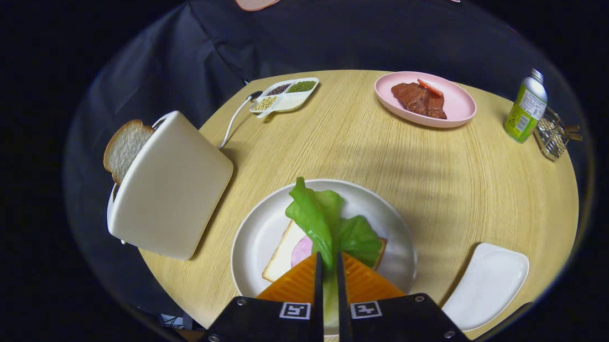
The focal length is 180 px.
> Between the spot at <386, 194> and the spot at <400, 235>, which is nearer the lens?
The spot at <400, 235>.
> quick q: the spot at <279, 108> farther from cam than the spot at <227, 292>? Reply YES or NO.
YES.
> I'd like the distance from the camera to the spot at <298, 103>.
Roughly 368 millimeters.
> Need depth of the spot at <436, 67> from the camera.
Roughly 334 millimeters.
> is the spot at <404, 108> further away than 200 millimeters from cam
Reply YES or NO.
YES.
